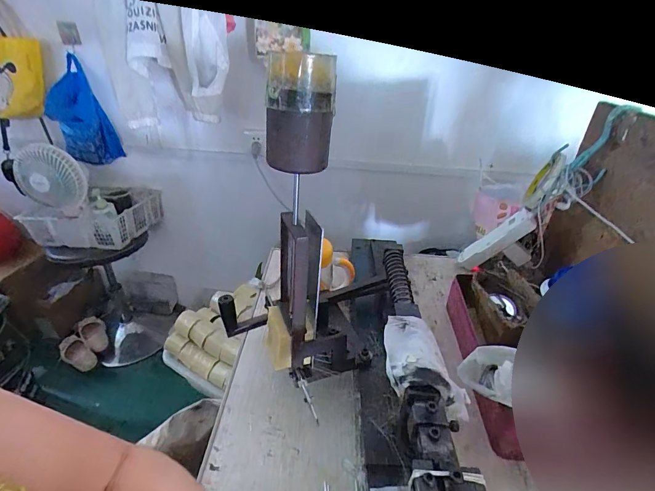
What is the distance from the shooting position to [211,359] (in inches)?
30.27

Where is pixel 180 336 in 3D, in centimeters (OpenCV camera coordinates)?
(-33.2, 20.4, 80.6)

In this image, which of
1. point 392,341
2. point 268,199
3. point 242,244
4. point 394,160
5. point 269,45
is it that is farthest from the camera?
point 242,244

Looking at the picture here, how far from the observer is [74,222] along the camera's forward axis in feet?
3.78

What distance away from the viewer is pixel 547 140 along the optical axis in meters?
1.30

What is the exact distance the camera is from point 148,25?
91.7cm

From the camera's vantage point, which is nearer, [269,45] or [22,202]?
[269,45]

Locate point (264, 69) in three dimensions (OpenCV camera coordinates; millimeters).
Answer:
(-179, -500, 1016)

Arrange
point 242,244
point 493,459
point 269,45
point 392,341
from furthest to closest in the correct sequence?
point 242,244 → point 269,45 → point 493,459 → point 392,341

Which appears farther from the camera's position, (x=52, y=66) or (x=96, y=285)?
(x=96, y=285)

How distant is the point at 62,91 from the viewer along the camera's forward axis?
1.13 metres

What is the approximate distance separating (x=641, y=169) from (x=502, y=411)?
1.298ft

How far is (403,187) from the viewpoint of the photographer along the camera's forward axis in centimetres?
118.8

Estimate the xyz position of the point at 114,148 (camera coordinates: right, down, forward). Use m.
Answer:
(-0.750, -0.342, 1.264)

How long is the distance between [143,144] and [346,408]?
119.4 centimetres

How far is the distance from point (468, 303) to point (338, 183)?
0.71 m

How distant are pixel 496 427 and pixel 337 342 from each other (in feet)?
0.72

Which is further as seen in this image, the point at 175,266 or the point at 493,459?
the point at 175,266

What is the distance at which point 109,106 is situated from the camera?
1.14 meters

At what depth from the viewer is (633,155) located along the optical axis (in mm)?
531

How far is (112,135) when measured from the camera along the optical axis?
124.3cm

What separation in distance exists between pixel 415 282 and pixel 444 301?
66 millimetres

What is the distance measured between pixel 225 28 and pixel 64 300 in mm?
1194
